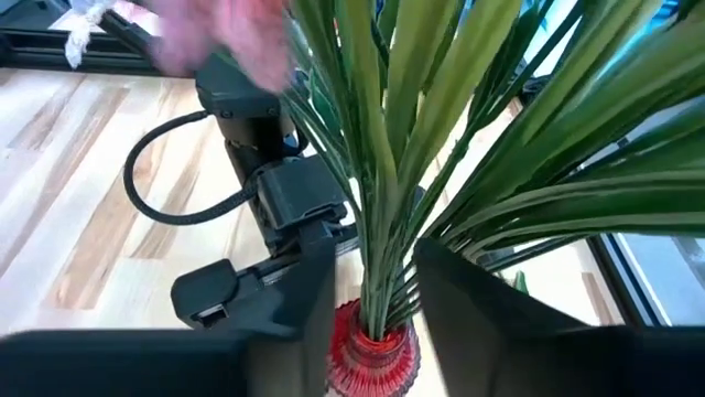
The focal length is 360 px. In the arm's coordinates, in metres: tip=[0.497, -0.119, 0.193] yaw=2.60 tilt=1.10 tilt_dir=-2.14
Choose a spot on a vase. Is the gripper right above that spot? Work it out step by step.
Vase: pixel (372, 367)
Where the gripper would land: (360, 360)
Error right in the image ≈ 0.006 m
Error up in the image ≈ -0.002 m
Image right, in the arm's axes = (cos(yaw), sin(yaw)) = (cos(2.60), sin(2.60)) = (-0.857, 0.516)
Image up, in the arm's axes = (-sin(yaw), cos(yaw)) = (-0.516, -0.857)
Move = error right × image right + error up × image up = 0.006 × (-0.857, 0.516) + (-0.002) × (-0.516, -0.857) = (-0.004, 0.005) m
New position = tip + move = (0.497, -0.119) + (-0.004, 0.005) = (0.493, -0.114) m
Length of the move = √((-0.004)² + 0.005²) = 0.006 m
Lined up (within 0.02 m)? 0.006 < 0.02, so yes
